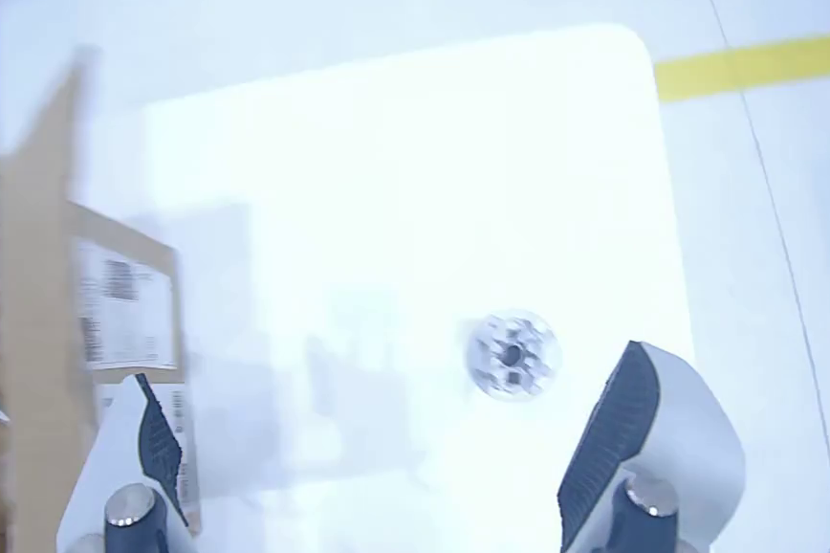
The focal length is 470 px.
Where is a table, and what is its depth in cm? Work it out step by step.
Location: (396, 207)
Opposite edges: (192, 388), (687, 300)
Size in pixels = sqrt((687 - 192)^2 + (388 - 300)^2) = 503 px
True size ≈ 39.0 cm
Depth = focal length * true size / size in pixels = 470 * 39.0 / 503 = 36.4 cm
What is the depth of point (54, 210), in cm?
22.4
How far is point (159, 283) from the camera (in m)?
0.352
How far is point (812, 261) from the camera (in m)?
0.808
